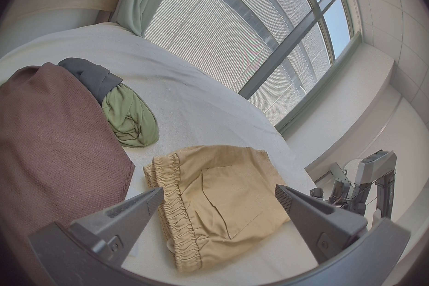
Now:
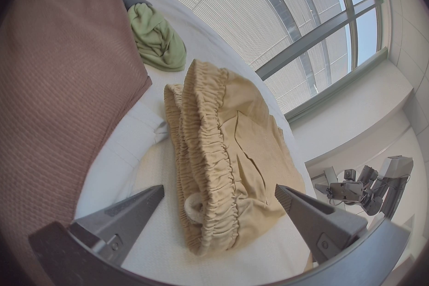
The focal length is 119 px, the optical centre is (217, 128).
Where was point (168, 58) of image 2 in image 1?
[142, 139]
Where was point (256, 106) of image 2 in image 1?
[221, 156]
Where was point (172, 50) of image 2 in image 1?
[144, 132]
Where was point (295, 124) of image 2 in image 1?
[292, 129]
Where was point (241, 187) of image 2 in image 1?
[200, 231]
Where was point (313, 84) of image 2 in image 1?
[300, 85]
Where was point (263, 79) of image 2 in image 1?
[249, 96]
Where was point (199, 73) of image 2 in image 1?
[157, 168]
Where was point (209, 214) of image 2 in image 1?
[175, 250]
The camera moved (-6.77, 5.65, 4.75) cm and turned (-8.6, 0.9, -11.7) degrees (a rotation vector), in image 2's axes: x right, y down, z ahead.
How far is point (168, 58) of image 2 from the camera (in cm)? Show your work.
Same point in image 1: (142, 139)
Lens distortion: too large to triangulate
Estimated depth ≈ 13.9 cm
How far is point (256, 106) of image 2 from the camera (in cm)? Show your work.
Same point in image 1: (221, 156)
Lens distortion: small
With the camera's turn undone = (221, 156) rotated by (8.6, -0.9, 11.7) degrees = (215, 138)
Shift in x = 215 - 256 = -41 px
Pixels from centre = 215 - 217 = -2 px
Depth = (focal length * move right - pixels from centre * move ahead) / shift = (119 * (-6.77) - (-2) * 4.75) / (-41) = (-805.63 - (-9.5)) / (-41) = -796.13 / (-41) = 19.4 cm
